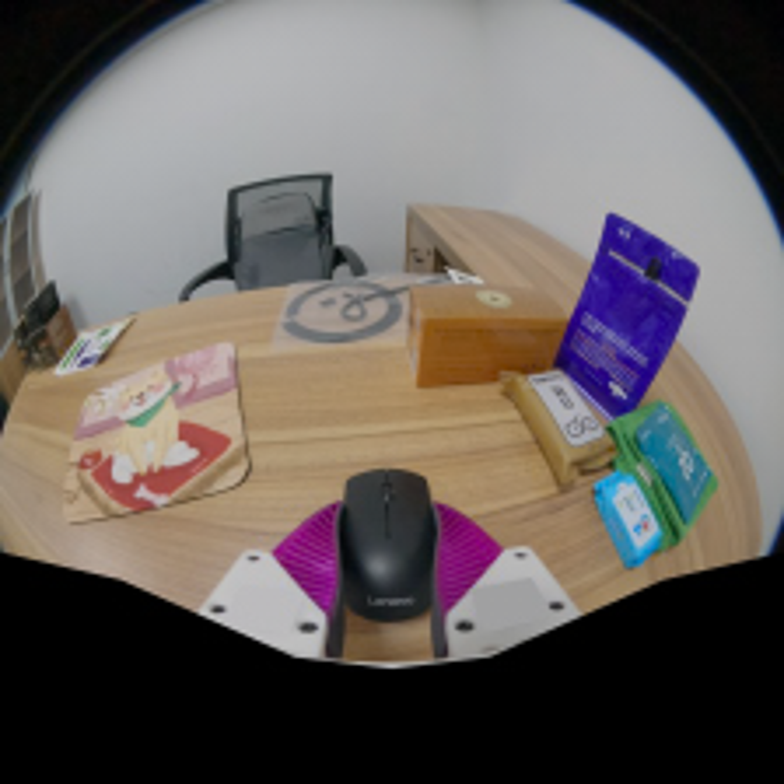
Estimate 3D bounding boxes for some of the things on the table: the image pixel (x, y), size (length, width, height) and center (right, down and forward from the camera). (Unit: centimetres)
1. brown clay package: [572, 439], [11.6, 6.7, 3.4], [14.6, 2.6, 24.6] cm

